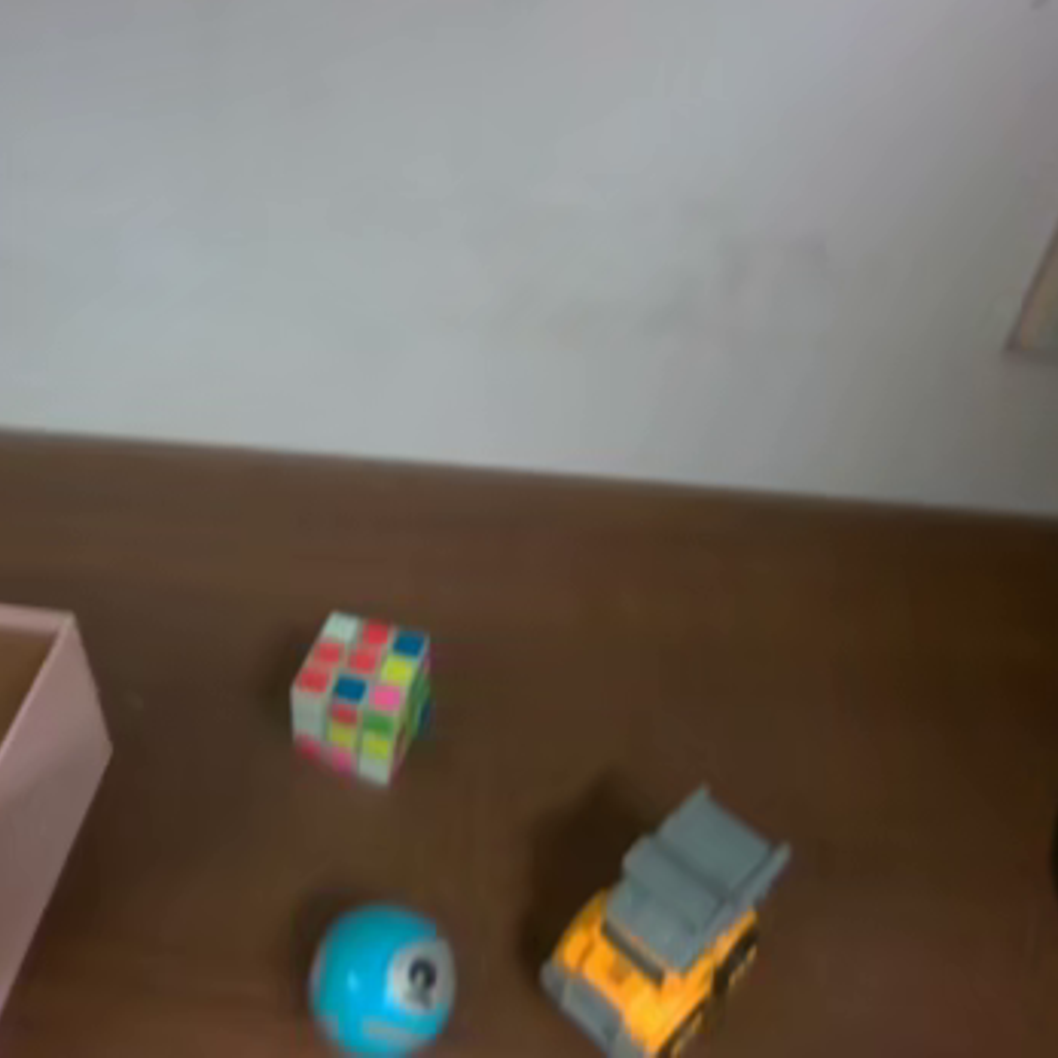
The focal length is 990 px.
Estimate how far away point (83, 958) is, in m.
0.439
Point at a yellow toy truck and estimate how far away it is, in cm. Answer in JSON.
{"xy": [657, 949], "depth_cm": 38.5}
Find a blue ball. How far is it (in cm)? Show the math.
Position in the image: (385, 965)
Edges: (309, 981), (452, 981)
Size in pixels = 452 - 309 = 143 px
Actual size ~ 5.7 cm
Depth = focal length * actual size / size in pixels = 990 * 5.7 / 143 = 39.5 cm
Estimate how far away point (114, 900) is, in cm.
46.0
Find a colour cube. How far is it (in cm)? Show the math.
Position in the image: (364, 675)
Edges: (336, 769), (385, 622)
Size in pixels = sqrt((385 - 336)**2 + (769 - 622)**2) = 155 px
Actual size ~ 8.1 cm
Depth = focal length * actual size / size in pixels = 990 * 8.1 / 155 = 51.7 cm
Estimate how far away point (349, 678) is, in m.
0.497
